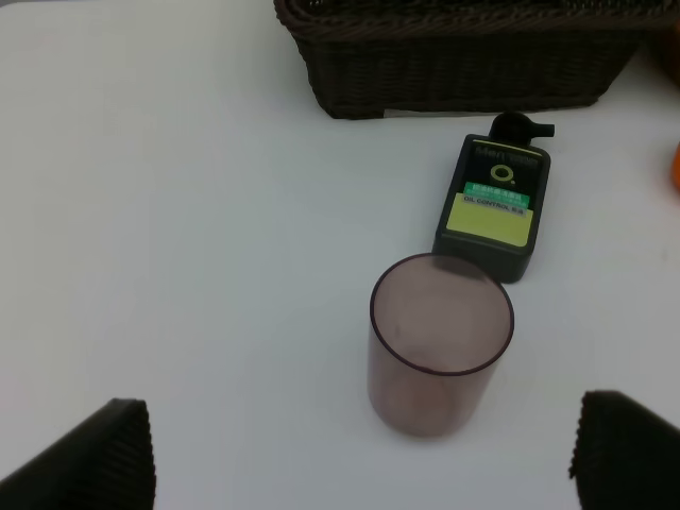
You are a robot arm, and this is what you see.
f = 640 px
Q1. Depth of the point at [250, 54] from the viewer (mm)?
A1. roughly 583 mm

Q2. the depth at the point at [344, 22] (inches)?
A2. roughly 17.5 in

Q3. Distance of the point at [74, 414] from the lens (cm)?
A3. roughly 38.3 cm

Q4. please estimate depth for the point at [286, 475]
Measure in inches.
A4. roughly 14.3 in

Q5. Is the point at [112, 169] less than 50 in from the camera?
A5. yep

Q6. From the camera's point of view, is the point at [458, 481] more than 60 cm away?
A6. nope

